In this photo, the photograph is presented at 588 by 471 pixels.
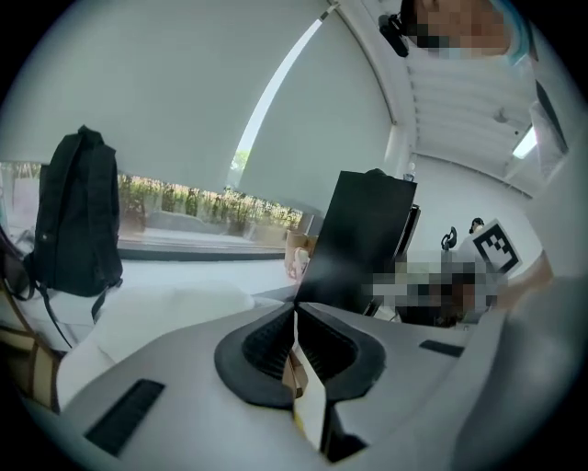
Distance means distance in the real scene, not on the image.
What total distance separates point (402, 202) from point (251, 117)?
29.27 inches

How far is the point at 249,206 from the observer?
104.0 centimetres

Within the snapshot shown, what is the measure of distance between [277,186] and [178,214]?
2.188ft

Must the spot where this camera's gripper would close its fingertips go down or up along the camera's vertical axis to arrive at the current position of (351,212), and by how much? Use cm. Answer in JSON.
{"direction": "up", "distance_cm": 15.0}

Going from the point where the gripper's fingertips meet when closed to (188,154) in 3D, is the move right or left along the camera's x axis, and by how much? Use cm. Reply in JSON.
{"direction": "left", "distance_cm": 41.8}

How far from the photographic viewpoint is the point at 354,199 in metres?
0.591

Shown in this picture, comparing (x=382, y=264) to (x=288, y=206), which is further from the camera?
(x=288, y=206)

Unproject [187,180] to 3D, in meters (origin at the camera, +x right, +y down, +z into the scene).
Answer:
(-0.440, -0.220, 0.466)

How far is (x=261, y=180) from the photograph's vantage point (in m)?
0.645

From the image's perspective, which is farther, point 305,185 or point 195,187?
point 305,185

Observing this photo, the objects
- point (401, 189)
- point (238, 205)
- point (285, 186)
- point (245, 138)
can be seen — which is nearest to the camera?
point (401, 189)

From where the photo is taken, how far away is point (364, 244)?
1.815 feet

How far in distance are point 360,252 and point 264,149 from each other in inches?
25.35

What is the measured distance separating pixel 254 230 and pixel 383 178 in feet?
3.220

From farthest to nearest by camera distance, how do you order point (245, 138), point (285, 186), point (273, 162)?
point (285, 186), point (273, 162), point (245, 138)

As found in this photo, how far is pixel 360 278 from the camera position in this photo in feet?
1.807

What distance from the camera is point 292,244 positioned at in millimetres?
860

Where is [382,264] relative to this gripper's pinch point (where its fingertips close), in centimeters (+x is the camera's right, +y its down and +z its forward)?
(34.7, 7.0, 38.9)

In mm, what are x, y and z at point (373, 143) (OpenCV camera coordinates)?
(901, -1035, 1298)

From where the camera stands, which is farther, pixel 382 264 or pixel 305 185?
pixel 305 185

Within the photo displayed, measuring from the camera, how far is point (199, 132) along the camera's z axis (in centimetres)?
40.1

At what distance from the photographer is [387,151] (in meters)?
1.634

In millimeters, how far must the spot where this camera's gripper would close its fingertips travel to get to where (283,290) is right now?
673

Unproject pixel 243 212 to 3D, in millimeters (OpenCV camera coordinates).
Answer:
(-399, -171, 1022)

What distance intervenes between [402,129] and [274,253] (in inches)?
100.55

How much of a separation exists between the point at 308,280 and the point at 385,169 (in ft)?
6.340

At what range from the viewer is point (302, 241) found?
881 millimetres
